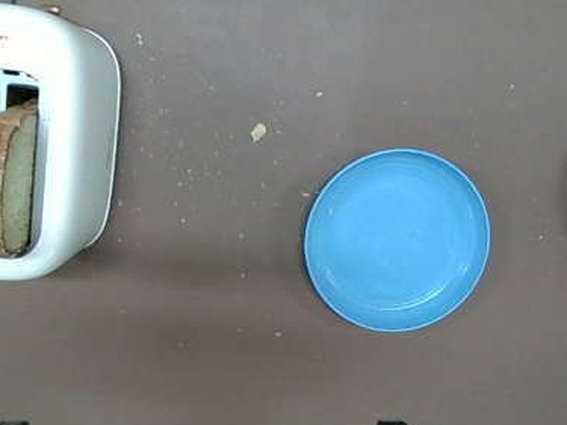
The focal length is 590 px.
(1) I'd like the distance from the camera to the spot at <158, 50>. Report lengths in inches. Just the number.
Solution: 23.6
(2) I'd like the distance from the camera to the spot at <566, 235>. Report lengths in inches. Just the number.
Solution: 26.4
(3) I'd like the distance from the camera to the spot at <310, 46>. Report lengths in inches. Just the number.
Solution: 24.1
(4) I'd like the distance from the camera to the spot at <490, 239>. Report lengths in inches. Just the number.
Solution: 26.1
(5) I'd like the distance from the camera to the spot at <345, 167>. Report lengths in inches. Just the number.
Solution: 25.1
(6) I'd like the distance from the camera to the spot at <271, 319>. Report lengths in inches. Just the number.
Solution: 25.9
